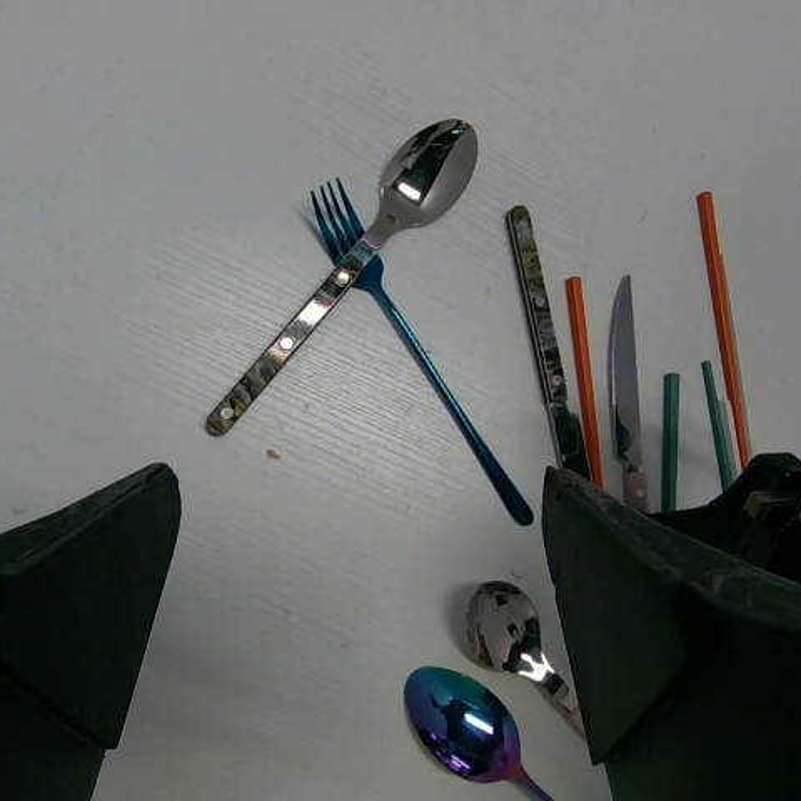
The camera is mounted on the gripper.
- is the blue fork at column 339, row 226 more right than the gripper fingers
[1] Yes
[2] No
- 2
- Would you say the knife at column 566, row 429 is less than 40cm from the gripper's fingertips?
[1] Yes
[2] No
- 1
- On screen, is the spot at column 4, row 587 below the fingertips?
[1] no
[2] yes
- 2
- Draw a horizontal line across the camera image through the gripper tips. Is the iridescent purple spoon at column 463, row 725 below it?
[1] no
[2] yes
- 2
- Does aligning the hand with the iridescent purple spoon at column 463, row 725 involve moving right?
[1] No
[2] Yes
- 2
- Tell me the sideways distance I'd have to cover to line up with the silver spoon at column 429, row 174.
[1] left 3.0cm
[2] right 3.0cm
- 2
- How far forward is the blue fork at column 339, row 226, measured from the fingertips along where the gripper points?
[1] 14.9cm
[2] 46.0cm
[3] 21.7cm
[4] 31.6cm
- 3
